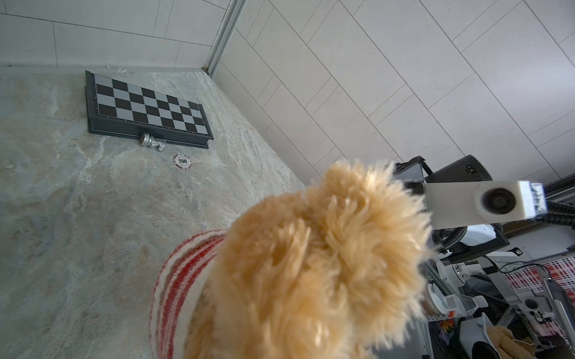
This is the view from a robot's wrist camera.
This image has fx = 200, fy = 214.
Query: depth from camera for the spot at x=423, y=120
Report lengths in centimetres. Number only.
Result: 62.1
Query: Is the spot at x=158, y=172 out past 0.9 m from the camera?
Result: No.
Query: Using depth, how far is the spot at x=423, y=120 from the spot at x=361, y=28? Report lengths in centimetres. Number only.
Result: 31.9
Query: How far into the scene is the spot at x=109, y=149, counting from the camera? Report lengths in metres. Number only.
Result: 0.402
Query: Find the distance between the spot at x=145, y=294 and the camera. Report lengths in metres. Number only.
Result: 0.321
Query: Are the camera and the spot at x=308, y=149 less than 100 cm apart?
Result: Yes.
